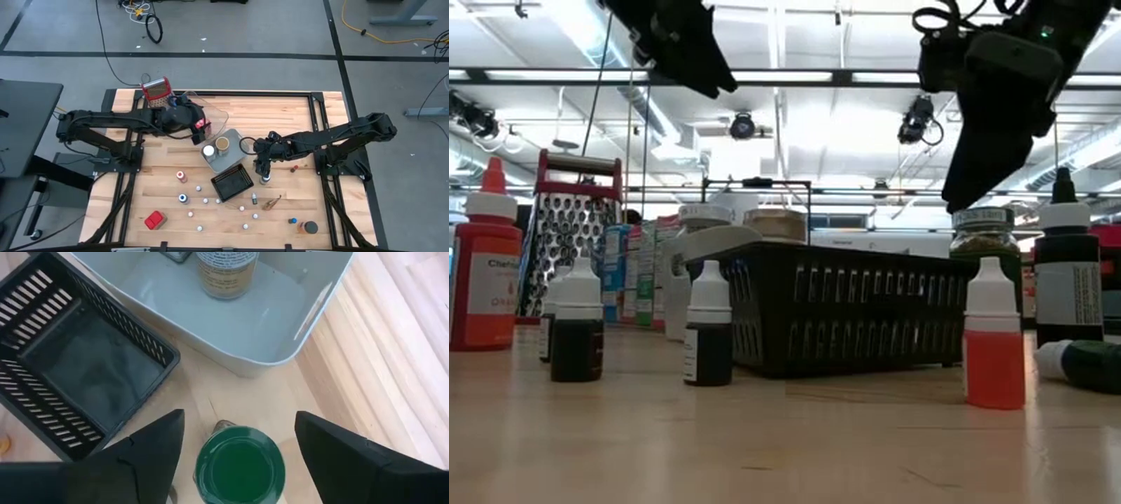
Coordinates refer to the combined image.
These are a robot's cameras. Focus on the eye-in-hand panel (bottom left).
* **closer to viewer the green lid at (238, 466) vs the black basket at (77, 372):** green lid
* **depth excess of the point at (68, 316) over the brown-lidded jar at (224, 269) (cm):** 4.4
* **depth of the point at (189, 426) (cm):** 21.9
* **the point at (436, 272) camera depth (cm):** 26.2
